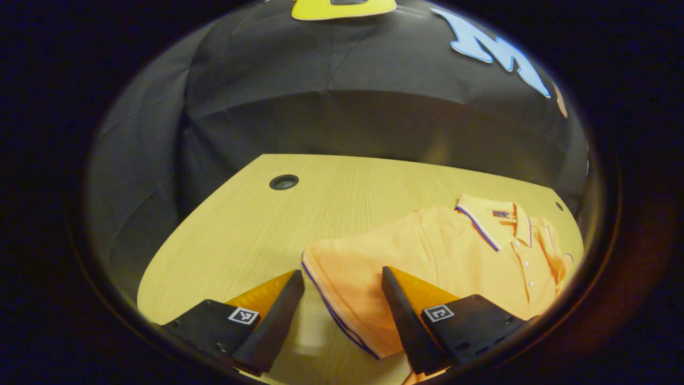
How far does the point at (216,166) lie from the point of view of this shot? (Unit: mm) 548
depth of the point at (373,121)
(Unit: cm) 35.6
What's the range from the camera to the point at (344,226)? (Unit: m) 0.199
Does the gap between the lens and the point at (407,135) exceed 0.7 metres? No
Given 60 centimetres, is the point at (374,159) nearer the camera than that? Yes
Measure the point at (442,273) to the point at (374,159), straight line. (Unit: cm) 30.1
